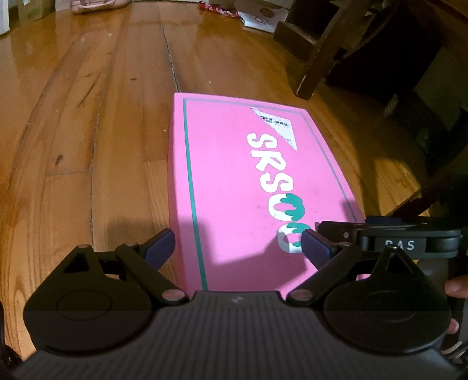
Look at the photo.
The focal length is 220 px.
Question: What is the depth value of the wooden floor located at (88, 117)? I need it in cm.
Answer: 26.5 centimeters or so.

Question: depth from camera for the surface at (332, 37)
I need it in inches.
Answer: 13.3 inches, roughly.

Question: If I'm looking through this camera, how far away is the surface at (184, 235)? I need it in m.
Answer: That's 0.164 meters.

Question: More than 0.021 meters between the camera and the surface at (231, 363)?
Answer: Yes.

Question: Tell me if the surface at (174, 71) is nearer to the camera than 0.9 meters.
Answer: Yes.

